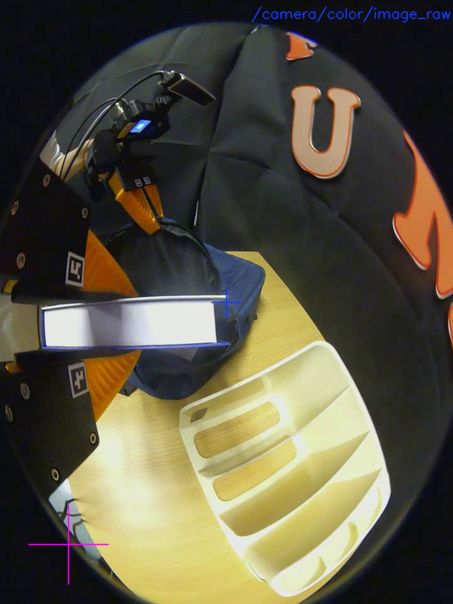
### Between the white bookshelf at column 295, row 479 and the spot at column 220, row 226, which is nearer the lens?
The closer one is the white bookshelf at column 295, row 479.

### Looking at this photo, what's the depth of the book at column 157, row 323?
0.115 meters from the camera.

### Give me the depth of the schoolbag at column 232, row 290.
0.427 meters.

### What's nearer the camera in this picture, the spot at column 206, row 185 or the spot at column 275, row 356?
Looks like the spot at column 275, row 356.

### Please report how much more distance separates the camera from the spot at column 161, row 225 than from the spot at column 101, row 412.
by 0.162 meters

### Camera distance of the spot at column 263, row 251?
That's 0.754 meters.

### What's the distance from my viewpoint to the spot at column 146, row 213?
The depth is 0.208 meters.

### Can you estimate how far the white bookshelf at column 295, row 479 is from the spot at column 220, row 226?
The distance is about 0.900 meters.

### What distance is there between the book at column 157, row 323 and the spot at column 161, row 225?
0.170 meters

